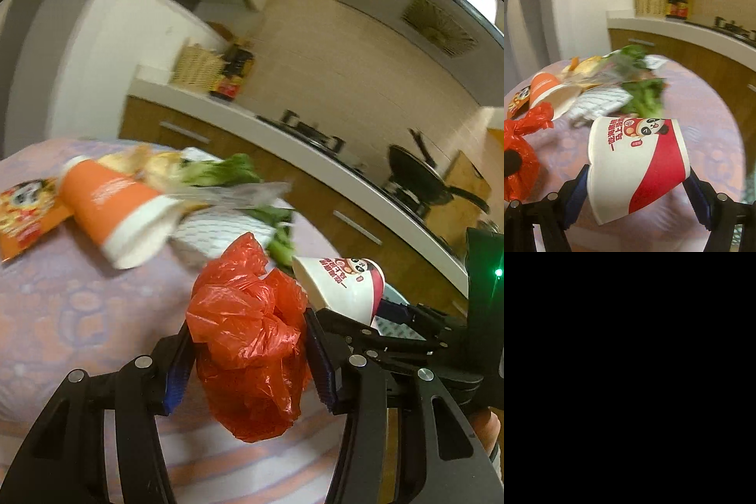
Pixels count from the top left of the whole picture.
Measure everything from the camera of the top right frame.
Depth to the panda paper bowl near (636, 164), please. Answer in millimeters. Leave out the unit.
91
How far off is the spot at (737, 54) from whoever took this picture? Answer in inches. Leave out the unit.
9.8
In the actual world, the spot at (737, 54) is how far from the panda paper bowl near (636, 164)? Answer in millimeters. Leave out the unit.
365
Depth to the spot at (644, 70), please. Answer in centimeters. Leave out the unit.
22.8
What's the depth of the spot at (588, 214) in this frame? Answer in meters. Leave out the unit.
0.121
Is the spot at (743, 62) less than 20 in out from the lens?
Yes
